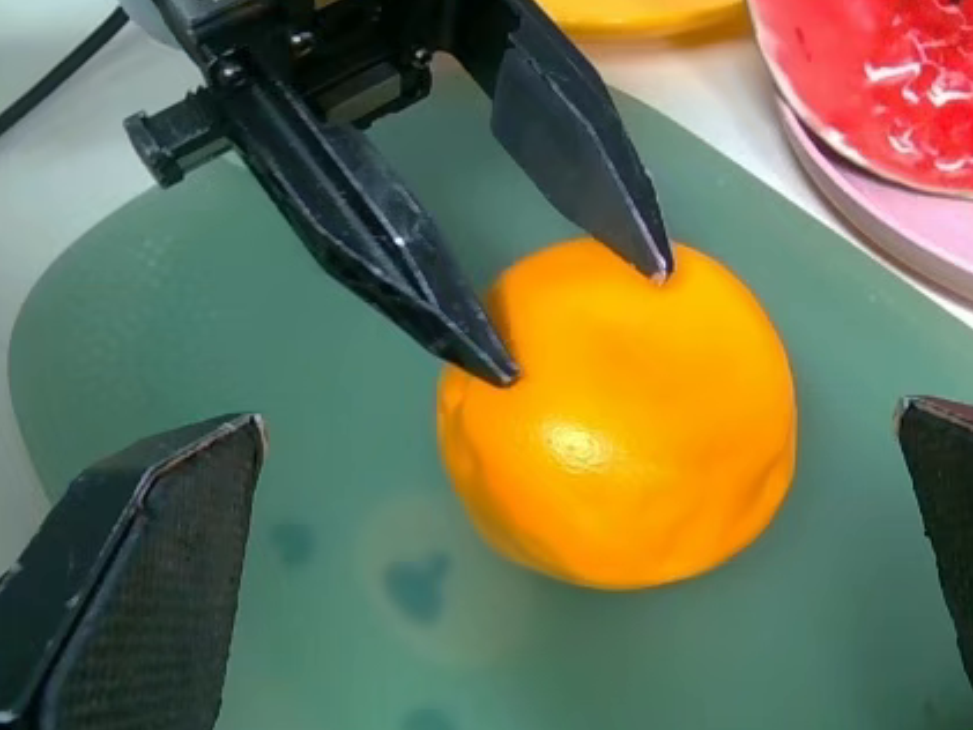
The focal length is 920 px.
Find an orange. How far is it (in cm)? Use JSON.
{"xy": [632, 463], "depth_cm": 15.6}
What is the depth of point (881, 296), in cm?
24.9
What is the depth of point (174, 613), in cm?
7.3
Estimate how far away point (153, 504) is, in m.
0.072
